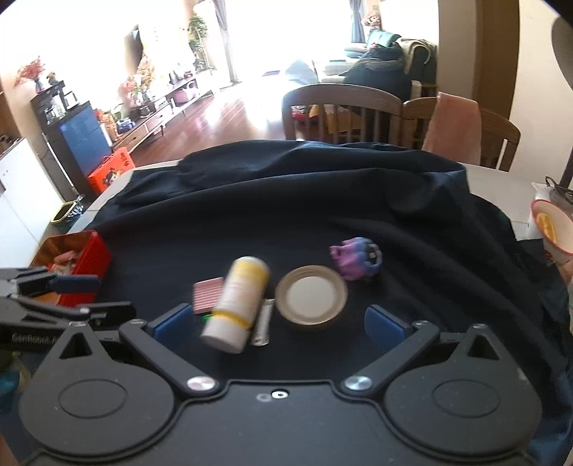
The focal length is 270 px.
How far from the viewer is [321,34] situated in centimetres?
333.0

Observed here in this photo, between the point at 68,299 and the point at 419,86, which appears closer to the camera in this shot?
the point at 68,299

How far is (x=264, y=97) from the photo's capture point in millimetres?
3266

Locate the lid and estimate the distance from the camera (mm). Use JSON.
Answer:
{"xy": [311, 294], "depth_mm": 288}

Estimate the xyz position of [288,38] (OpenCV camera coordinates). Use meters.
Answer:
(0.092, -3.404, 3.427)

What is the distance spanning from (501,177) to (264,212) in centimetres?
50.1

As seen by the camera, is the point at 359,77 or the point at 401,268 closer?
the point at 401,268

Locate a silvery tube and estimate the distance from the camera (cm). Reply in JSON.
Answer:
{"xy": [262, 324], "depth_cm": 28.5}

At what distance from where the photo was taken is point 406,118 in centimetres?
73.2

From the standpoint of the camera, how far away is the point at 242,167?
0.448 meters

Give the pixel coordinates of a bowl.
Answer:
(553, 229)

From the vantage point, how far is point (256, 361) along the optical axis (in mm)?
262

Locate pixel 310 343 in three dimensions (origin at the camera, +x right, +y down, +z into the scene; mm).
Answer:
(29, 102, 265)

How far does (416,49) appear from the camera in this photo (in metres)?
1.263

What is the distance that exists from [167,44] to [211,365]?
4073 millimetres

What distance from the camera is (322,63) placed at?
100.15 inches

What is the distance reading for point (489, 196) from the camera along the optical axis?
377 mm

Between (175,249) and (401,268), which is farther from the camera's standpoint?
(175,249)

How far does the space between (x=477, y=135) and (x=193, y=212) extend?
0.896m

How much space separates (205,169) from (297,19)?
4436mm
